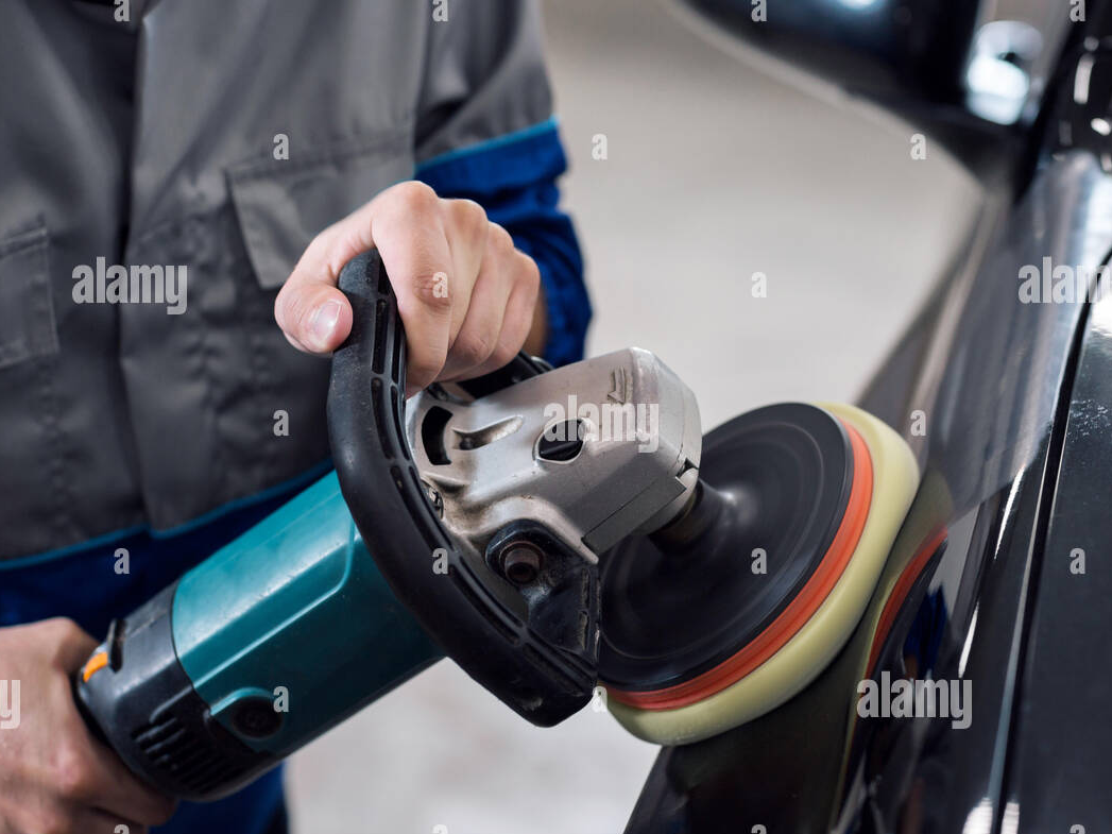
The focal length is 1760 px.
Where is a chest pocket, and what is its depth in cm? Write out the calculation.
Pixel: (310, 196)
Opposite edges: (242, 236), (409, 136)
Size in the image = sqrt((409 - 242)^2 + (236 - 136)^2) = 195 px
Real size: about 10.2 cm
Distance = focal length * real size / size in the image = 1760 * 10.2 / 195 = 92.1 cm
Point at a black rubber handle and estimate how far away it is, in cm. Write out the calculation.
Pixel: (420, 540)
Opposite edges: (340, 274), (556, 722)
Size in the image = sqrt((556 - 340)^2 + (722 - 274)^2) = 497 px
Real size: about 19.6 cm
Distance = focal length * real size / size in the image = 1760 * 19.6 / 497 = 69.4 cm
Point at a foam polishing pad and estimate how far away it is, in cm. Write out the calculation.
Pixel: (752, 572)
Opposite edges: (625, 727), (876, 420)
Size in the image = sqrt((876 - 625)^2 + (727 - 420)^2) = 397 px
Real size: about 18.3 cm
Distance = focal length * real size / size in the image = 1760 * 18.3 / 397 = 81.1 cm
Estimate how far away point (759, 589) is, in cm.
80.1
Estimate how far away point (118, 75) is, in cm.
87.2
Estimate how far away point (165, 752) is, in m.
0.825
